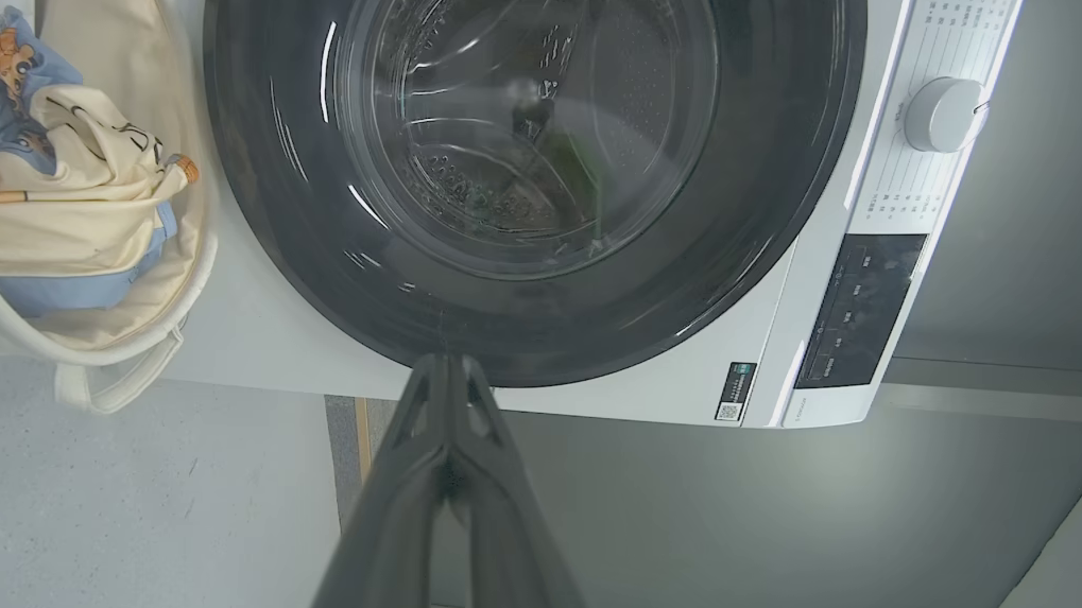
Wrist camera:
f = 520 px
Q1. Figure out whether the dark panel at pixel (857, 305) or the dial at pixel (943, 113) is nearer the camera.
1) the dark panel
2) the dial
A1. 2

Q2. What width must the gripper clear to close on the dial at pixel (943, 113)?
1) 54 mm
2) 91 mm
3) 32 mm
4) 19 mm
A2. 1

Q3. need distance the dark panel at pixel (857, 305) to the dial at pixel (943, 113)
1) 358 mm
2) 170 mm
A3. 2

